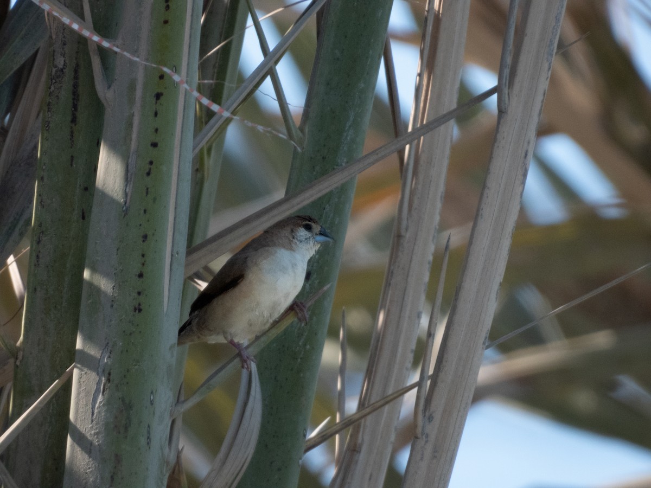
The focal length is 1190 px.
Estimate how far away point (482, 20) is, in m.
0.694
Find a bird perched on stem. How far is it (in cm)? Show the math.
Location: (255, 286)
Edges: (179, 344), (318, 222)
Apparent size = √((318 − 179)² + (344 − 222)²) = 185 px
Physical size ≈ 8.0 cm
Depth = focal length × physical size ÷ apparent size = 1190 × 8.0 ÷ 185 = 51.5 cm
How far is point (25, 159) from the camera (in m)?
0.402
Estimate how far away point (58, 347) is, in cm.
36.0
